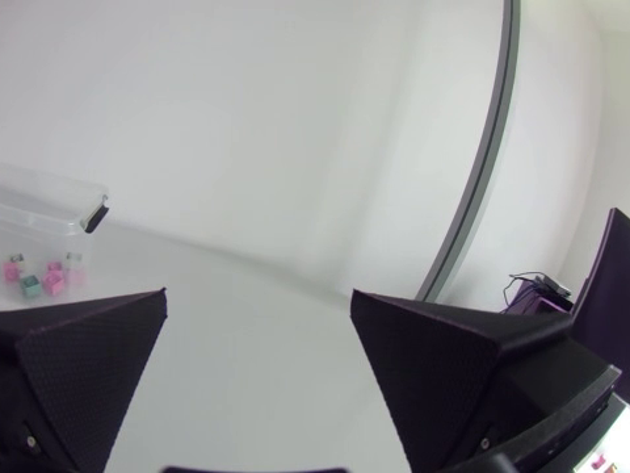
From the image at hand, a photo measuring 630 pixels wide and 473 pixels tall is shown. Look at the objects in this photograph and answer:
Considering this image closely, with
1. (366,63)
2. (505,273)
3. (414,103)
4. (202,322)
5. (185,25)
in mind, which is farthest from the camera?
(505,273)

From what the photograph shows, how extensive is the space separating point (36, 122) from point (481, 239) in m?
1.513

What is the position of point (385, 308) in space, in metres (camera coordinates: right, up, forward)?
(0.021, -0.021, 0.083)

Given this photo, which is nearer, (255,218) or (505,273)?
(255,218)

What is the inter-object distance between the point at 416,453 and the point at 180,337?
0.448 metres

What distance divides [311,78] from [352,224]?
413 millimetres

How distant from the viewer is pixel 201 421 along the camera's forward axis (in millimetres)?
302

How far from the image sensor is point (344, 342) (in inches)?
23.28

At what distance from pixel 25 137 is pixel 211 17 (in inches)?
24.44

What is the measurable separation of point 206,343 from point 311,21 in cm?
75.6

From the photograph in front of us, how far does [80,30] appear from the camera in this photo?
0.447 meters

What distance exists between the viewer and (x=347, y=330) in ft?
2.089

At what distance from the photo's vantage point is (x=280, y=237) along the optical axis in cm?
81.0

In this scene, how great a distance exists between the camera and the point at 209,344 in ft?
1.437

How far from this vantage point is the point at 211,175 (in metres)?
0.700

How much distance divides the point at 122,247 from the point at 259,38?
60.0 cm

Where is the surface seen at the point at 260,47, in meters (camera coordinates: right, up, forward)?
(-0.115, 0.456, 0.611)

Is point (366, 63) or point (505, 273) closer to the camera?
point (366, 63)

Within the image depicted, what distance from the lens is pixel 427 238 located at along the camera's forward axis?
3.097 feet

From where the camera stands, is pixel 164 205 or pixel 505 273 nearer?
pixel 164 205

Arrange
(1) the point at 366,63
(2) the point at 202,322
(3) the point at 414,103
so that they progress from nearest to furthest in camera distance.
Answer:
(2) the point at 202,322, (1) the point at 366,63, (3) the point at 414,103

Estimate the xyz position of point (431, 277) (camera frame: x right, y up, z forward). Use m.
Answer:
(0.302, -0.107, 0.727)

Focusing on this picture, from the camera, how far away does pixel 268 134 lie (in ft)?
2.291
